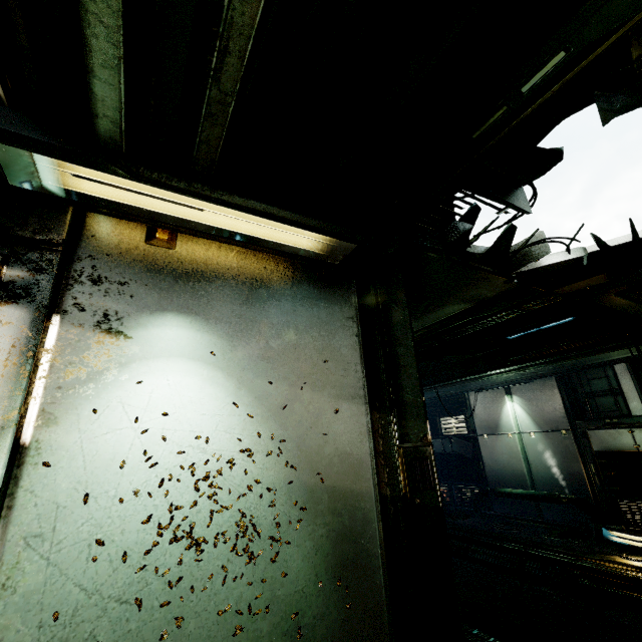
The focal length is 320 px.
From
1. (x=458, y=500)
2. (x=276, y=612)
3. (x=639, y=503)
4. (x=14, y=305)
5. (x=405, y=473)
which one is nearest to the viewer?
(x=14, y=305)

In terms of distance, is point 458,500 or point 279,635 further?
point 458,500

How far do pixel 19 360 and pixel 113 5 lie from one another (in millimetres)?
1224

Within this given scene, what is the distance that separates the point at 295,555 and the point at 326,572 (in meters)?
0.19

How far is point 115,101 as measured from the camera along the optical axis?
3.73 ft

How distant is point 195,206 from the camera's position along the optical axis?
5.22 feet

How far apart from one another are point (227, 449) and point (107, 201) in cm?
133

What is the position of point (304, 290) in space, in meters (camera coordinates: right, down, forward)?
(-0.10, -0.19, 2.03)

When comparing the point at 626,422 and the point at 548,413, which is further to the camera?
the point at 548,413

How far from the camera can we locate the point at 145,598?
119 centimetres

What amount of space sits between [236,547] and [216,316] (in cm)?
104

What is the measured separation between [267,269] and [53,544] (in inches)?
59.0

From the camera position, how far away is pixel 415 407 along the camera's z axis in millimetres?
2137

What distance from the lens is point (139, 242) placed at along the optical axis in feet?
5.34

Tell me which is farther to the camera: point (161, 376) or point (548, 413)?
point (548, 413)

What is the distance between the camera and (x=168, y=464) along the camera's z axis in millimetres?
1364

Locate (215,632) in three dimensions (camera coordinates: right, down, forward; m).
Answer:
(-0.41, 1.21, 1.25)

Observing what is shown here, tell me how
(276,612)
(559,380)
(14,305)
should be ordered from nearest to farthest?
1. (14,305)
2. (276,612)
3. (559,380)

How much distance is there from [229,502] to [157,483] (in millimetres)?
315

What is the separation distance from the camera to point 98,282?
58.1 inches

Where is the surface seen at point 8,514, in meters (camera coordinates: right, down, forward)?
(-1.07, 0.66, 1.10)

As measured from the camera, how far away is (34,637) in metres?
1.03

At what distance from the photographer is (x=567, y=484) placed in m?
10.0
